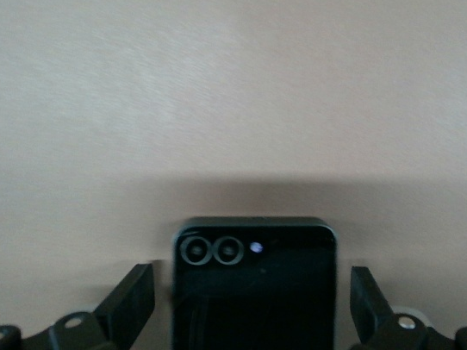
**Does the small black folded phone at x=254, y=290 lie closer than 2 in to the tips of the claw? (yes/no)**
Yes.

